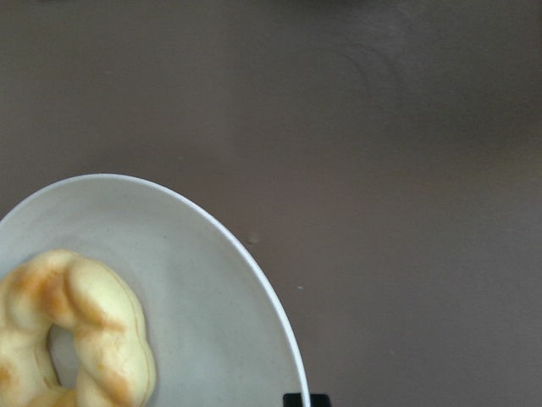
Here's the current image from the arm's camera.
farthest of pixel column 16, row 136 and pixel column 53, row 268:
pixel column 16, row 136
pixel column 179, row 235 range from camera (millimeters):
175
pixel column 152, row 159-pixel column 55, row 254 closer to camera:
pixel column 55, row 254
